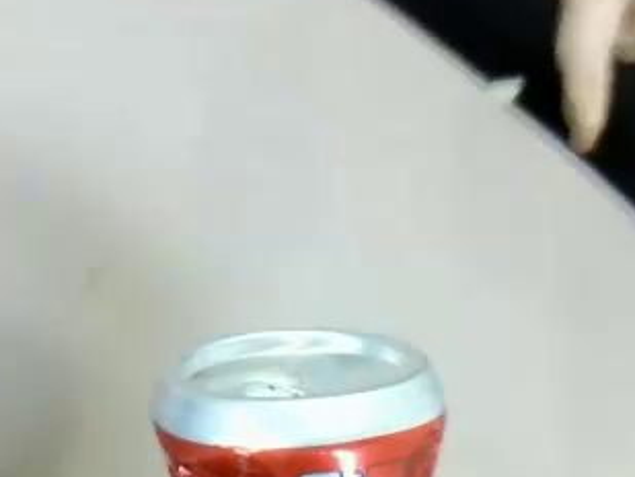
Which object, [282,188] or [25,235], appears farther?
[282,188]

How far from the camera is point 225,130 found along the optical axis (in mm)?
312

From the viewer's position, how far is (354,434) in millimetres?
102

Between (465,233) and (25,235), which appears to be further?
(465,233)

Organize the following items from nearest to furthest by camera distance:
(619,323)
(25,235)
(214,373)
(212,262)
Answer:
(214,373), (25,235), (212,262), (619,323)

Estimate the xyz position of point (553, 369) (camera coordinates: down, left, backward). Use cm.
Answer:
(6.4, -12.2, -36.4)

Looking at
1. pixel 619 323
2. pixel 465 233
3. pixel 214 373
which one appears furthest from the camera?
pixel 619 323

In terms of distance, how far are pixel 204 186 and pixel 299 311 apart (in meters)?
0.067

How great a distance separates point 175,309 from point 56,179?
2.86 inches

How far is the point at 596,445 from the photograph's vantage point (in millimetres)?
374

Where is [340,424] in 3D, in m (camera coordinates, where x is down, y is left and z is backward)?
(0.026, -0.003, -0.102)

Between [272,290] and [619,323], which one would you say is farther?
[619,323]

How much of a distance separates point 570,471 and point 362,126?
0.210 meters

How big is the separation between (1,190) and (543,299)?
10.17 inches

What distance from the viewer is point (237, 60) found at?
12.36 inches

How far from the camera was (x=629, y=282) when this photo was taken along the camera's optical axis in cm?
38.2

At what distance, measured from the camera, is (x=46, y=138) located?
0.288 metres

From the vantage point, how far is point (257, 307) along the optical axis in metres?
0.314

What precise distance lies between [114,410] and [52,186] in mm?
96

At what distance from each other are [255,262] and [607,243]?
0.190 m

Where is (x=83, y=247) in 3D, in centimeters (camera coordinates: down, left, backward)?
(0.2, 9.4, -29.2)

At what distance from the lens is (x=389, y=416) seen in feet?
0.345

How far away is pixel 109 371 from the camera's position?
0.294m
